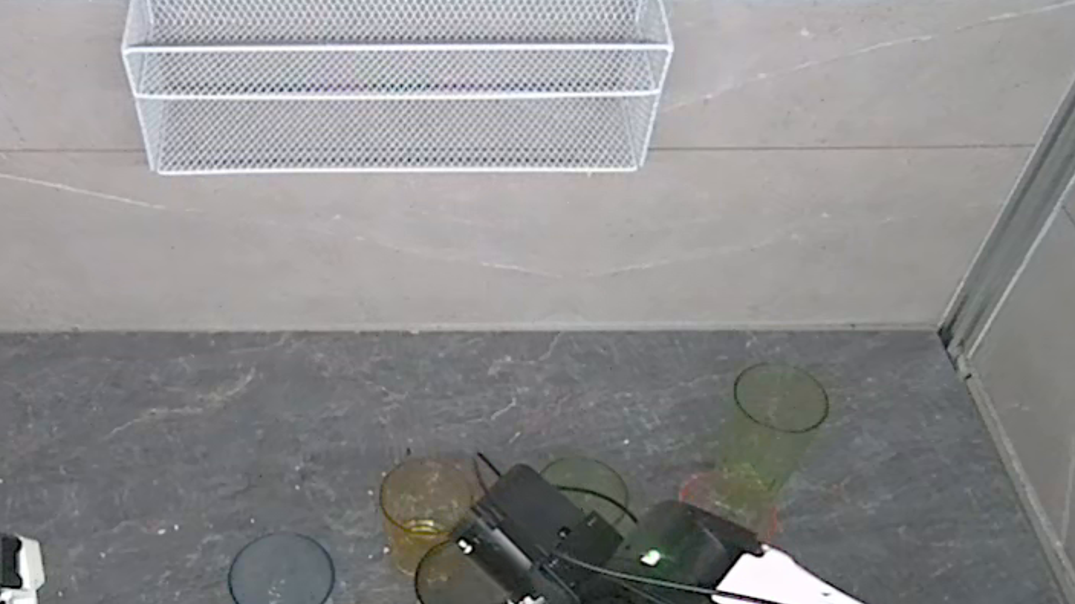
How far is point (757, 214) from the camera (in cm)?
116.2
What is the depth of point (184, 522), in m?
1.08
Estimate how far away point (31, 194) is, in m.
1.13
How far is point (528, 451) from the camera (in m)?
1.14
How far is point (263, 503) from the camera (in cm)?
109.7
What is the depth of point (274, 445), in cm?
114.3
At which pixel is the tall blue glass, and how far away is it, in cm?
(283, 571), 87.4 cm
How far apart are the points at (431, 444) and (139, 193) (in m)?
0.40
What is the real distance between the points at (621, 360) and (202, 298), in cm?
46.9
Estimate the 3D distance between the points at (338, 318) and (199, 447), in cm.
23.3
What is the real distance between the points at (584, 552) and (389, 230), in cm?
63.1
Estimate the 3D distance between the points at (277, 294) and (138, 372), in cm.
17.5
